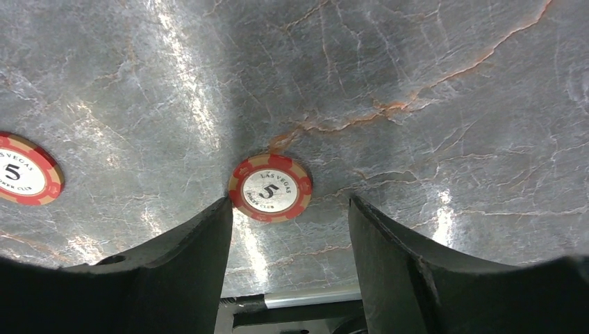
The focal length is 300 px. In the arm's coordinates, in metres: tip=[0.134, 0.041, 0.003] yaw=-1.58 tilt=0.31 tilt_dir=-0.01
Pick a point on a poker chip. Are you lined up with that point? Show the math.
Poker chip: pixel (271, 187)
Where the gripper would land: (289, 201)
Gap right in the image ~ -0.009 m
Gap up in the image ~ 0.009 m
Image right, in the arm's axes = (cos(yaw), sin(yaw)) = (cos(-1.58), sin(-1.58)) = (-0.009, -1.000)
Image up, in the arm's axes = (-sin(yaw), cos(yaw)) = (1.000, -0.009)
Move = gap right * image right + gap up * image up = -0.009 * (-0.009, -1.000) + 0.009 * (1.000, -0.009) = (0.009, 0.009) m
Target = tip + move = (0.134, 0.041) + (0.009, 0.009) = (0.143, 0.050) m
Length of the move = sqrt(0.009**2 + 0.009**2) = 0.013 m
Lined up (within 0.02 m)? 0.013 < 0.02, so yes
